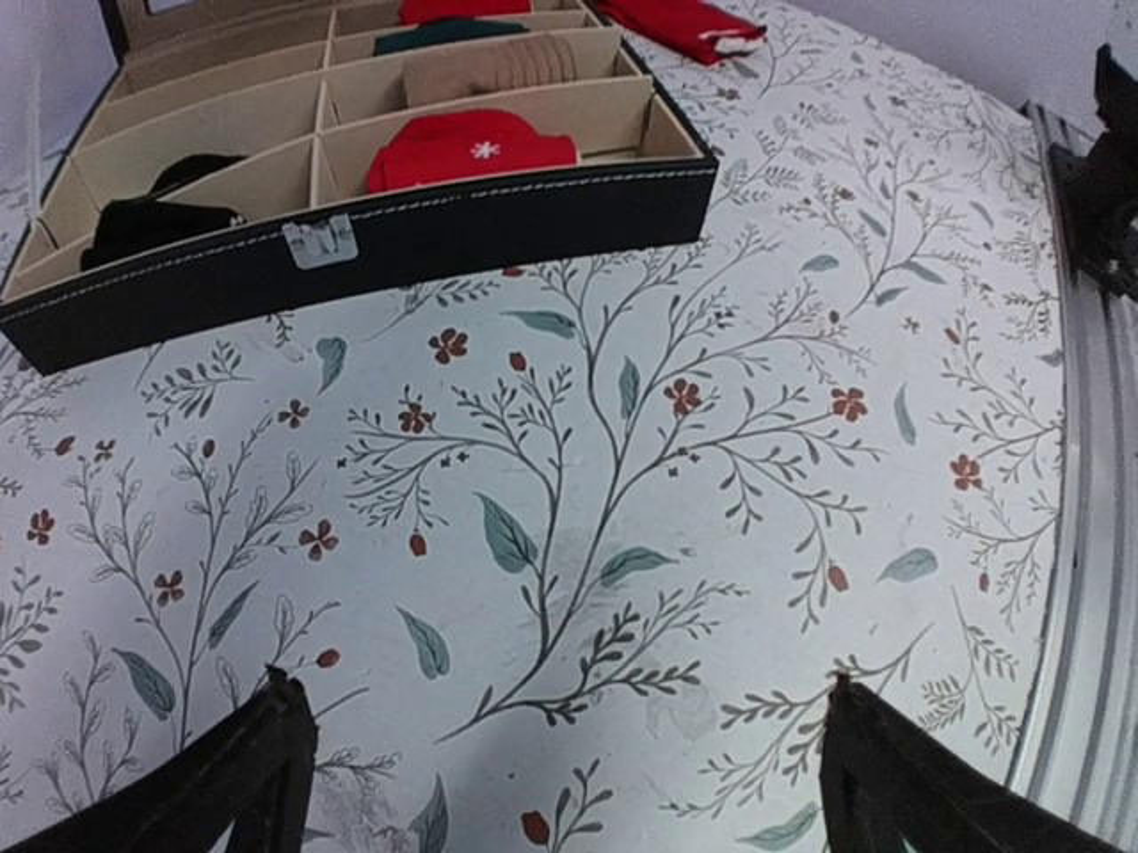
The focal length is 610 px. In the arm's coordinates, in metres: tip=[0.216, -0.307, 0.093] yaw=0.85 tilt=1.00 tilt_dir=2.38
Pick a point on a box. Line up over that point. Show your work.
Box: pixel (278, 84)
Where the gripper would land: (548, 738)
Offset right in the picture ≈ -0.148 m
Offset up in the picture ≈ 0.284 m
Picture right, in the arm's axes = (cos(yaw), sin(yaw)) = (cos(0.85), sin(0.85)) = (0.660, 0.751)
Picture up, in the arm's axes = (-sin(yaw), cos(yaw)) = (-0.751, 0.660)
Move = offset right × picture right + offset up × picture up = -0.148 × (0.660, 0.751) + 0.284 × (-0.751, 0.660) = (-0.311, 0.076) m
Goal = tip + move = (0.216, -0.307) + (-0.311, 0.076) = (-0.095, -0.231) m
Distance to move = √((-0.311)² + 0.076²) = 0.320 m
Already lined up (within 0.02 m)? 0.320 ≥ 0.02, so no
